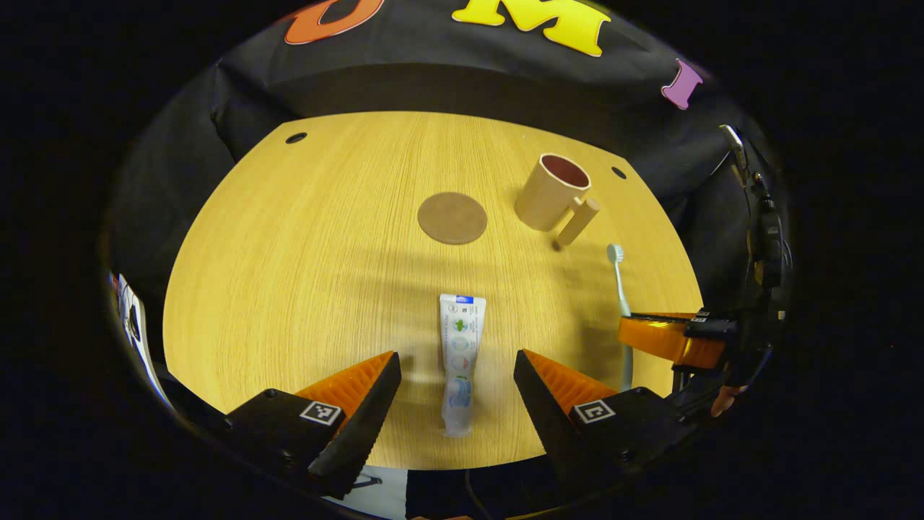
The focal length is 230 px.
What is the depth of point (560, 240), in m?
0.28
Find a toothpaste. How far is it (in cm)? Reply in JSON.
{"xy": [460, 361], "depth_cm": 19.7}
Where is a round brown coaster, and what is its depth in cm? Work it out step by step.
Position in the image: (453, 218)
Opposite edges: (417, 218), (487, 218)
Apparent span = 487 − 417 = 70 px
True span ≈ 9.2 cm
Distance from the camera = focal length × true span ÷ apparent span = 230 × 9.2 ÷ 70 = 30.2 cm
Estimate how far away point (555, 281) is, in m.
0.28
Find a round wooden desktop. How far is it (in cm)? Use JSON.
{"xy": [289, 289], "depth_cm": 21.2}
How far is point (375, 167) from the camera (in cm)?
32.4
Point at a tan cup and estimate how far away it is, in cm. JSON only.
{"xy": [551, 192], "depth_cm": 25.0}
